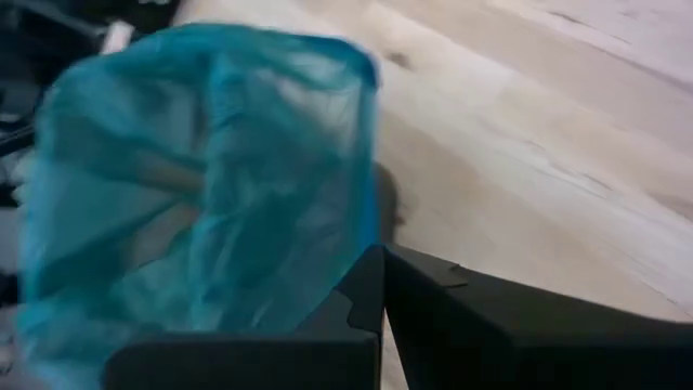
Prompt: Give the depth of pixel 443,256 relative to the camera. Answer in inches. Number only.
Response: 13.1

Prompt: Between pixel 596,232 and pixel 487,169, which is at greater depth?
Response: pixel 487,169

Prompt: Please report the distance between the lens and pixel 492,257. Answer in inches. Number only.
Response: 12.2

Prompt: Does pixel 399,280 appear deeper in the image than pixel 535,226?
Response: No.

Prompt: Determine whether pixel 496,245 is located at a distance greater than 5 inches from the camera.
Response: Yes.

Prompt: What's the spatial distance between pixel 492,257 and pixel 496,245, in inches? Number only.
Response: 0.4

